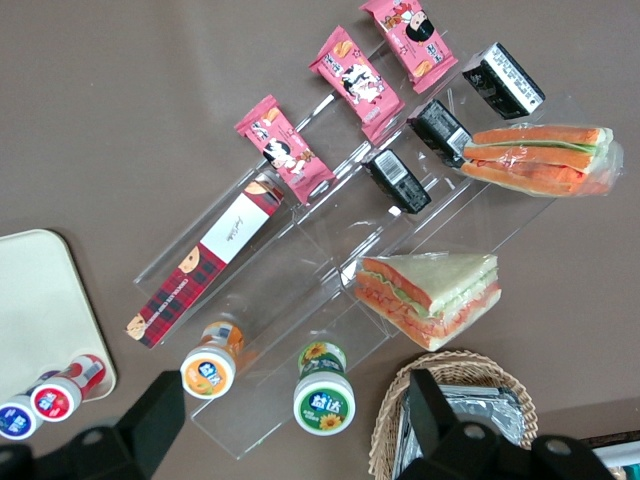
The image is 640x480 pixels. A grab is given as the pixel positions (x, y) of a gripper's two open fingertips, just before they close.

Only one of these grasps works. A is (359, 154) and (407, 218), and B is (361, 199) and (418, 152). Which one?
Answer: B

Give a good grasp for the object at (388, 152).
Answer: [[374, 196], [412, 163]]

